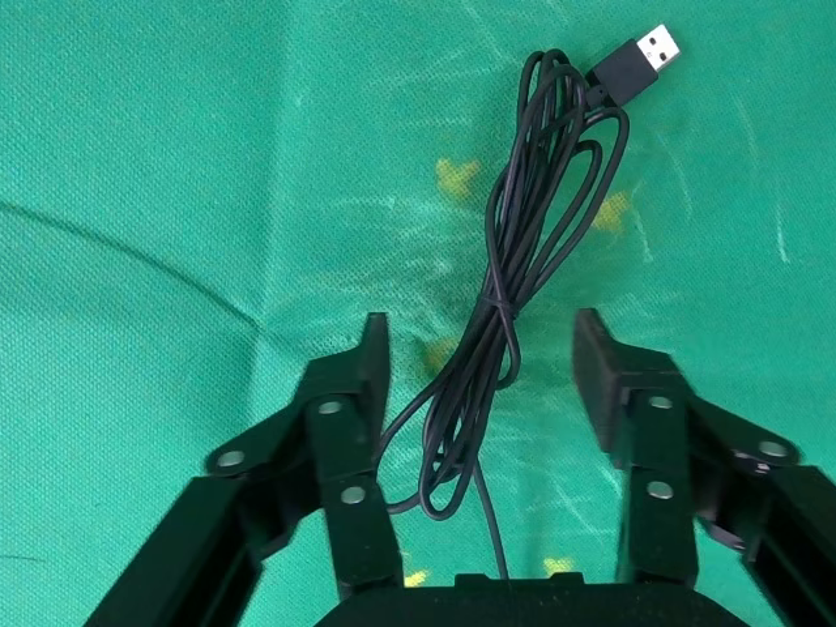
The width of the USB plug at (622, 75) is 1.4 cm.
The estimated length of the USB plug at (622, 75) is 3.4 cm.
